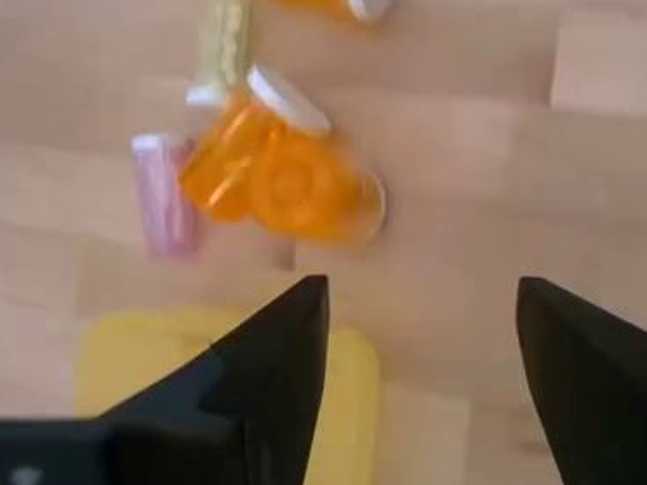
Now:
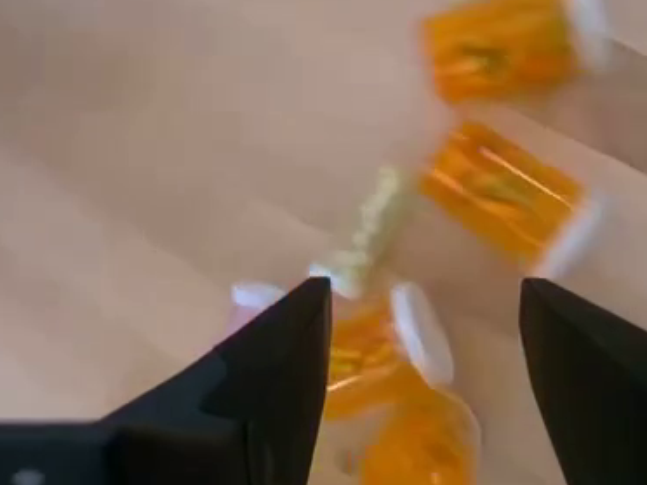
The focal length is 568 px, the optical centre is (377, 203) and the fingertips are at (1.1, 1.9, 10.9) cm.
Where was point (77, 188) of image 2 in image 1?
out of view
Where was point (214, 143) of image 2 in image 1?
[79, 45]
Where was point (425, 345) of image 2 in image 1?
[288, 102]
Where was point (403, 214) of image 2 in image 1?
[254, 25]
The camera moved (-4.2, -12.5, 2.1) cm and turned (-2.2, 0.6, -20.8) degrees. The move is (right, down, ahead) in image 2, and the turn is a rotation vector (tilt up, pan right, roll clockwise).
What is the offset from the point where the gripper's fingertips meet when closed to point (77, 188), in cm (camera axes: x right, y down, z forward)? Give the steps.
In image 1: out of view, so can't triangulate
Depth ≈ 30.4 cm
Right of the camera = (x - centre x) * depth / focal length = (77 - 377) * 30.4 / 568 = -16.1 cm
Down from the camera = (y - centre y) * depth / focal length = (188 - 203) * 30.4 / 568 = -0.8 cm
From the fingertips = (right, down, depth) - fingertips = (-16.1, -0.8, 30.4) - (1.1, 1.9, 10.9) = (-17.2, -2.7, 19.5) cm
Between the fingers? no
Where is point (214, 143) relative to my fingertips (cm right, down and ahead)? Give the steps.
In image 1: (79, 45)
Lens distortion: small
Corrected for the turn = (79, 45) rotated by (2.2, -0.6, 20.8) degrees = (148, -78)
Disparity in y = -78 - 143 = -221 px
Pixels from centre = -78 - 203 = -281 px
Depth = (focal length * move down - pixels from centre * move ahead) / disparity = (568 * (-12.5) - (-281) * 2.1) / (-221) = (-7100 - (-590.1)) / (-221) = -6509.9 / (-221) = 29.5 cm
Right of the camera = (x - centre x) * depth / focal length = (214 - 377) * 29.5 / 568 = -8.5 cm
Down from the camera = (y - centre y) * depth / focal length = (143 - 203) * 29.5 / 568 = -3.1 cm
From the fingertips = (right, down, depth) - fingertips = (-8.5, -3.1, 29.5) - (1.1, 1.9, 10.9) = (-9.6, -5.0, 18.6) cm
Between the fingers? no
